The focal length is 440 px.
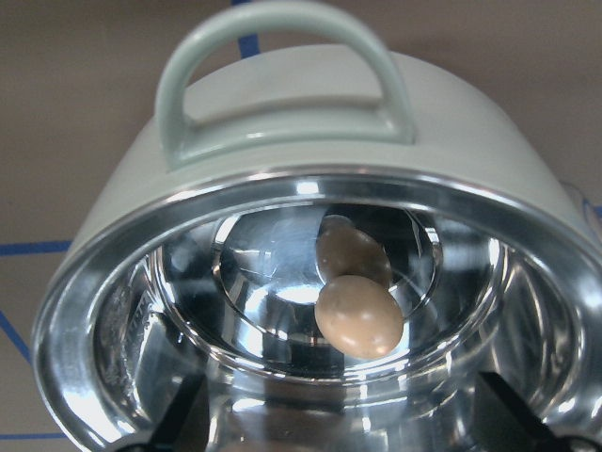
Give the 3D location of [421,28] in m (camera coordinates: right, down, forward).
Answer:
(0.065, -0.109, 0.242)

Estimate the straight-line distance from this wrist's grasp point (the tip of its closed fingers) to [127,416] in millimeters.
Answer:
114

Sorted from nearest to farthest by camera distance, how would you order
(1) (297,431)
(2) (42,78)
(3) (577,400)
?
(3) (577,400) < (2) (42,78) < (1) (297,431)

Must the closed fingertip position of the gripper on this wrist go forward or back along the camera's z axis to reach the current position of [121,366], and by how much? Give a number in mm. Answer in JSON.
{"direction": "forward", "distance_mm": 54}

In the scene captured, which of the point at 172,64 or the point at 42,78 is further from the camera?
the point at 42,78

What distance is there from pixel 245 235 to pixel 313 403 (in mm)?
128

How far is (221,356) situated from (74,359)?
121 mm

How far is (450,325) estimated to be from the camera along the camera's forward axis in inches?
11.19

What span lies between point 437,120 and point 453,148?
1.7 cm

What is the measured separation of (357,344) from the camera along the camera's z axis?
0.23m

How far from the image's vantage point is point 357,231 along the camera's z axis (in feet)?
0.86

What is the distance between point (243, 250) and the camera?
0.28 metres

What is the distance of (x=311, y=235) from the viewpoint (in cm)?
27.2

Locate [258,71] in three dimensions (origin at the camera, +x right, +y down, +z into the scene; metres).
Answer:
(-0.020, -0.066, 0.186)

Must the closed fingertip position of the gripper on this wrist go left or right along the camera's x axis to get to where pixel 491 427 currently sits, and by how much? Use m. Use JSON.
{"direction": "right", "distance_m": 0.045}

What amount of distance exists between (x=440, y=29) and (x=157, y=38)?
0.16m

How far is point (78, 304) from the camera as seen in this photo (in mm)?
167

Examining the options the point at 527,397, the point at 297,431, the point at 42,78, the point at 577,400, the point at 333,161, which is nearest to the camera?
the point at 333,161

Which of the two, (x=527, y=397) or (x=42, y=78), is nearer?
(x=527, y=397)

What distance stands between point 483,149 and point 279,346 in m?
0.20

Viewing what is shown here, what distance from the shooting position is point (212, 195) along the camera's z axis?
0.14 m

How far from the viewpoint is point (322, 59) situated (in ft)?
0.62

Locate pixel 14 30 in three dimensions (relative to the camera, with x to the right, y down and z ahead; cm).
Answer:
(-15.9, -10.6, 23.6)

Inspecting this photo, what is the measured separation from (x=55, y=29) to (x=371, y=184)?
20.8 centimetres

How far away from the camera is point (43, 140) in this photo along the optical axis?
0.896 feet

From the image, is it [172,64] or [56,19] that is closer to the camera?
[172,64]

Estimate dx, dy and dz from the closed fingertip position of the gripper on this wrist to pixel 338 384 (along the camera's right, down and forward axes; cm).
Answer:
(1.1, 5.4, 14.6)
